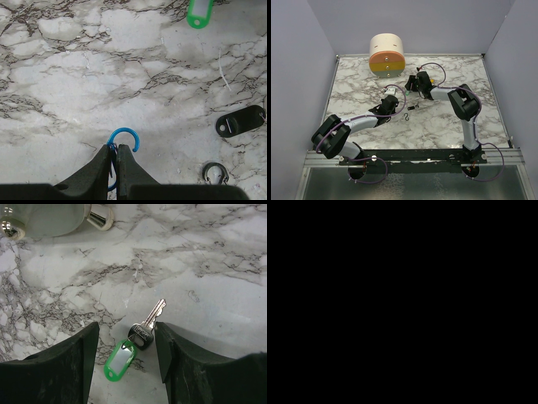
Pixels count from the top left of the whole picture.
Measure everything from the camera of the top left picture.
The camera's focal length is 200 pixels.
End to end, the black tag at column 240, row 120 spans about 2 inches.
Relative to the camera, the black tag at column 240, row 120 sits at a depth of 7 inches.
